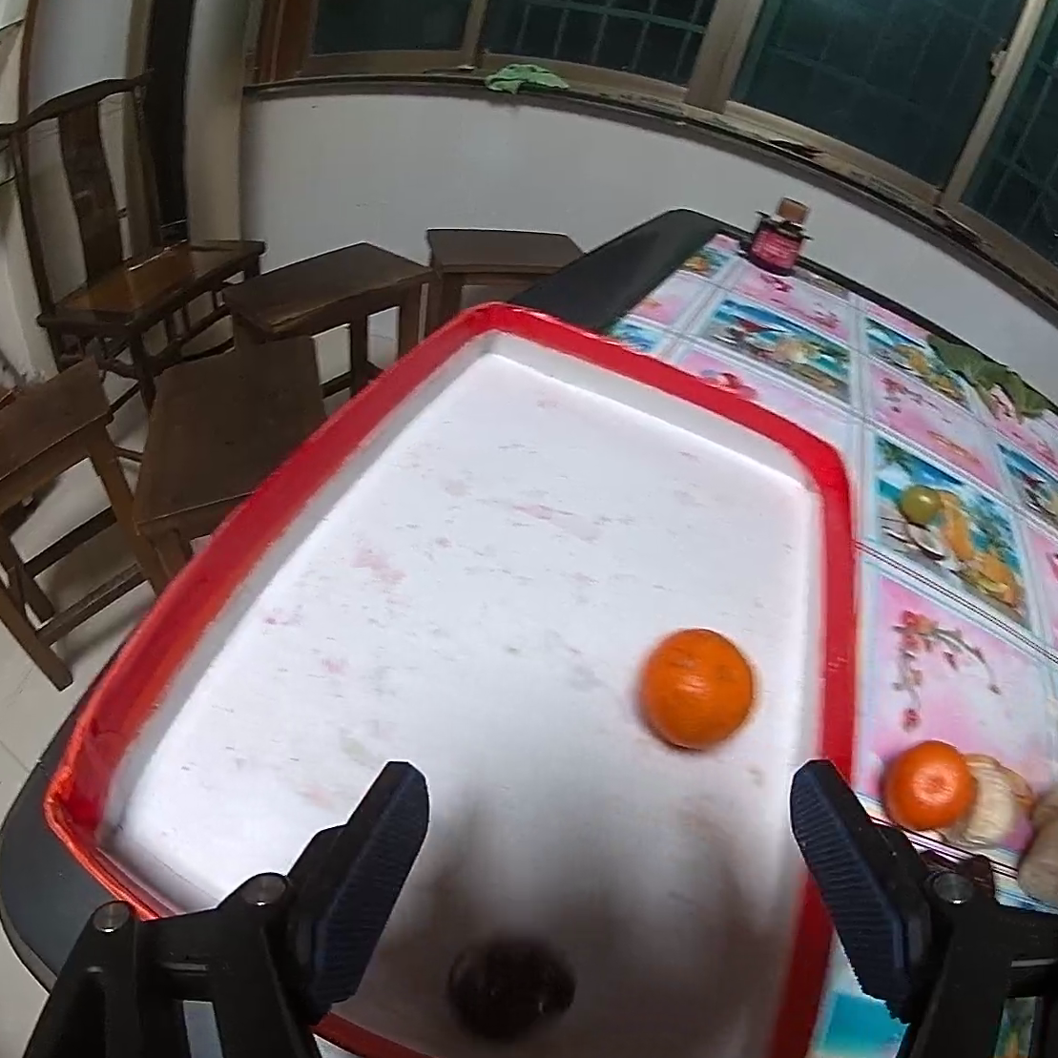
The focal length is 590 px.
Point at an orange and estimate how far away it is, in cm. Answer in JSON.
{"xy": [697, 688], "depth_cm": 16.7}
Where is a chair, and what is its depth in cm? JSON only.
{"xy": [161, 303], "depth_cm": 77.8}
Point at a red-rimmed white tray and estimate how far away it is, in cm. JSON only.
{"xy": [839, 523], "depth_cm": 25.9}
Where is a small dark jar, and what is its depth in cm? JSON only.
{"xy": [778, 237], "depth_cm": 53.8}
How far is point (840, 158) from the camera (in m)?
1.03
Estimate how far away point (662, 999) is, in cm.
13.6
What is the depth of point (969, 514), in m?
0.35
